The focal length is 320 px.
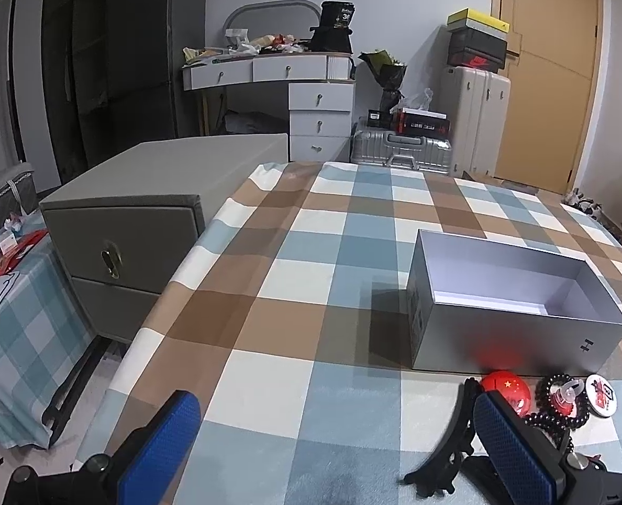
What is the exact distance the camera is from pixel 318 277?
0.31 meters

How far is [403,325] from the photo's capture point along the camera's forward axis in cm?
25.3

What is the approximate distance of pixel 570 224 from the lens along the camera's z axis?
18.11 inches

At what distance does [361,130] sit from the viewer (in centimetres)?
148.1

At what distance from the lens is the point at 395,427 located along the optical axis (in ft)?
0.58

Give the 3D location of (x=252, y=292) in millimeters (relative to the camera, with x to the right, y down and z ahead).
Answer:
(-54, 36, 292)

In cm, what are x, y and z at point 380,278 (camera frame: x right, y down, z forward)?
(6.8, 2.5, 30.9)

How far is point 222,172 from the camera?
45.0cm

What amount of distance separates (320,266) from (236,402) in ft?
0.55

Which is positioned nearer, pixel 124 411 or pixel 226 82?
pixel 124 411

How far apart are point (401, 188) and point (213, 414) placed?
1.501 ft

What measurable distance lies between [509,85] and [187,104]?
6.002 ft

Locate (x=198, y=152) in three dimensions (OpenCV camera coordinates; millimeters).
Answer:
(-215, -198, 574)

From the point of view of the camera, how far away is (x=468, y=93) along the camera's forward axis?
1.38m

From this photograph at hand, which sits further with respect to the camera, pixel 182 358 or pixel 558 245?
pixel 558 245

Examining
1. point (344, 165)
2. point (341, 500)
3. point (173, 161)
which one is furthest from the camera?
point (344, 165)

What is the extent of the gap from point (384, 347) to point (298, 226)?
20.9cm

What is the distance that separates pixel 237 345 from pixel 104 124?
2.34 m

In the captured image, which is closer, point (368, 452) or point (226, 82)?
point (368, 452)

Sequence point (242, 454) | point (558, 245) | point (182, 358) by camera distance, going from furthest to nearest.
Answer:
1. point (558, 245)
2. point (182, 358)
3. point (242, 454)

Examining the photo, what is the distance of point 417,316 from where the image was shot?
0.22 metres

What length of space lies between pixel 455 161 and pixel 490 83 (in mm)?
501

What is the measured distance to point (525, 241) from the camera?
38.8 centimetres
